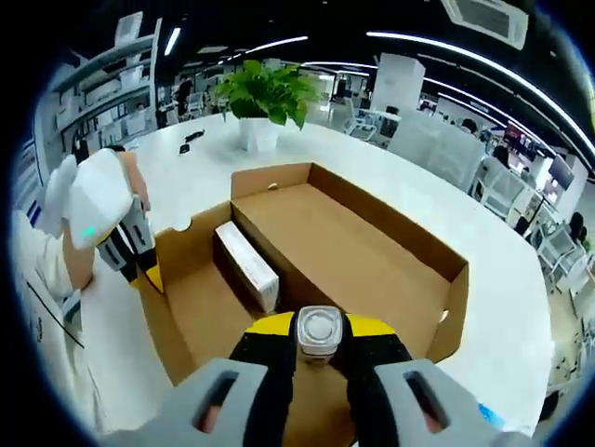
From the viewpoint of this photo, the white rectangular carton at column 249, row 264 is 8.2 in away.
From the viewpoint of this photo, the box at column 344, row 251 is 8.6 in away.
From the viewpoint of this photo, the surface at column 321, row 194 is 12.7 in away.
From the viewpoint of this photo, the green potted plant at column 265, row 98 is 19.7 in away.
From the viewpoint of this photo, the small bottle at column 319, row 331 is 4.0 in away.
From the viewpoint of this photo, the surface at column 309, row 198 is 11.9 in away.
